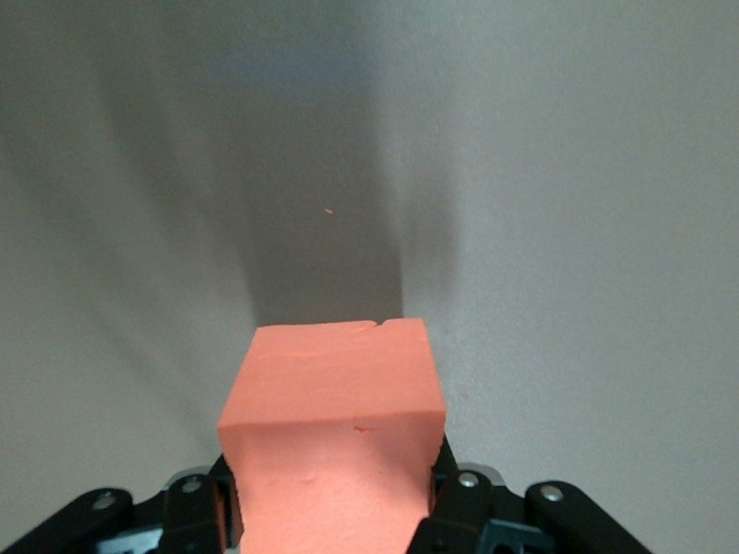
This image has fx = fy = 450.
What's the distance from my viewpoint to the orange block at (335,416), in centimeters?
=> Its depth is about 12.0 centimeters.
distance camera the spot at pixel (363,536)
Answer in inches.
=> Maybe 5.2 inches.
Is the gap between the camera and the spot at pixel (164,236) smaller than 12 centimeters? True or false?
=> false
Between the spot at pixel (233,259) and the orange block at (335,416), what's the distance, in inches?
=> The distance is about 4.4 inches.
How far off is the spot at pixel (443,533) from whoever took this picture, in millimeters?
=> The depth is 88 millimeters.
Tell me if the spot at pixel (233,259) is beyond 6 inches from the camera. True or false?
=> true
